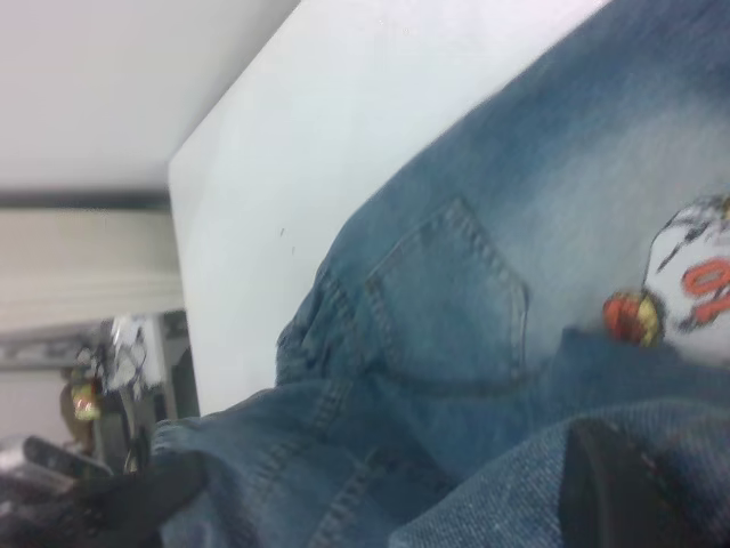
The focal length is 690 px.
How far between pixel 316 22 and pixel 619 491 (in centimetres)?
48.5

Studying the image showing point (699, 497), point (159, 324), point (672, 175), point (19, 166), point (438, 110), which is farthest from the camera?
point (159, 324)

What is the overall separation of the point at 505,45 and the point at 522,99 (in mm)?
35

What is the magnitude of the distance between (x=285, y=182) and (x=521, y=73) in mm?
301

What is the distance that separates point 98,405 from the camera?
2043 millimetres

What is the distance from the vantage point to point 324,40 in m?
0.516

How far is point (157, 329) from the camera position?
1.663 m

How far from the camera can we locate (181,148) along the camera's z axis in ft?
2.800

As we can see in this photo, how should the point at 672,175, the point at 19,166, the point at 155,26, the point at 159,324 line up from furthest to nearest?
1. the point at 159,324
2. the point at 19,166
3. the point at 155,26
4. the point at 672,175

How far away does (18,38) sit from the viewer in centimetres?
57.2

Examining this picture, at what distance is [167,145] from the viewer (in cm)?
83.8

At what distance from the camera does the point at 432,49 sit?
1.336ft

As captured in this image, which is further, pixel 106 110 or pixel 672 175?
pixel 106 110

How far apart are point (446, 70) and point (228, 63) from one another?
321 mm

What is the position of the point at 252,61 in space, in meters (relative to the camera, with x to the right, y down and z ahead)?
(-0.098, -0.203, 0.646)

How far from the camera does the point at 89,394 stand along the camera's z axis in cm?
205.5

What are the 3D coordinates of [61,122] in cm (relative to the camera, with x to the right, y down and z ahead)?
(-31.6, -16.7, 74.4)

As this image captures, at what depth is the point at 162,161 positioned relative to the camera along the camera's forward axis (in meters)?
0.888

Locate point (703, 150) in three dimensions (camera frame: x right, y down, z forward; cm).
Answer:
(13.3, -5.0, 27.0)

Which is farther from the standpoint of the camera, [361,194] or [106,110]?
[106,110]

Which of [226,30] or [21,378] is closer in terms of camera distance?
[226,30]

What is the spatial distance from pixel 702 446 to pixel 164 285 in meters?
0.950
